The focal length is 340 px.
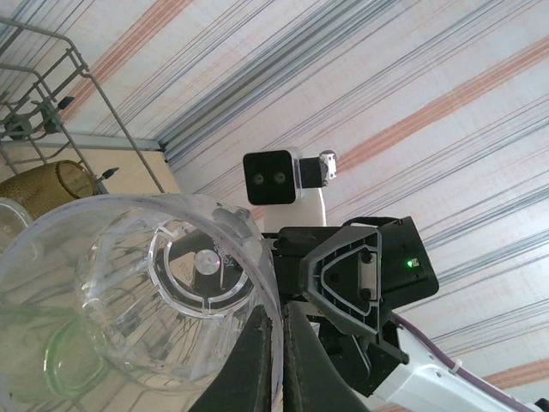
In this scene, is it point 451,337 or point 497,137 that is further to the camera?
point 451,337

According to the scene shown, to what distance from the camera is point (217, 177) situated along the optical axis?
2.611ft

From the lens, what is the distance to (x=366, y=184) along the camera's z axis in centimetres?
69.1

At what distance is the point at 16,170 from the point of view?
442 millimetres

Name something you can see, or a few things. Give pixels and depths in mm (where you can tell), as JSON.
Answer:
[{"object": "green cup", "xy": [44, 365]}, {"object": "amber cup", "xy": [44, 184], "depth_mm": 324}]

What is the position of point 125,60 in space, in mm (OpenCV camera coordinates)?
(-217, -213, 494)

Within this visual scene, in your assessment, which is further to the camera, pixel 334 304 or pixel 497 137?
pixel 497 137

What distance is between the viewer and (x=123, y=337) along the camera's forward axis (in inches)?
5.91

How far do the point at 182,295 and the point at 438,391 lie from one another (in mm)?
280

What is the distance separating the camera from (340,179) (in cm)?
70.7

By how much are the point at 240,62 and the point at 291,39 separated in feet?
0.366

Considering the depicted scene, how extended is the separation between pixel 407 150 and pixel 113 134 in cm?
58.6

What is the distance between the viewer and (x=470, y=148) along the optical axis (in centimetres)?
62.1

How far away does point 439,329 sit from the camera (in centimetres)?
67.8

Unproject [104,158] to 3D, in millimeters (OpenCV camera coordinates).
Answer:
(-300, -82, 597)

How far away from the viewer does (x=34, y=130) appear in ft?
1.450

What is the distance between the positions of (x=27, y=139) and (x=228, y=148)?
15.91 inches

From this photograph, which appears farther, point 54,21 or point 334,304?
point 54,21
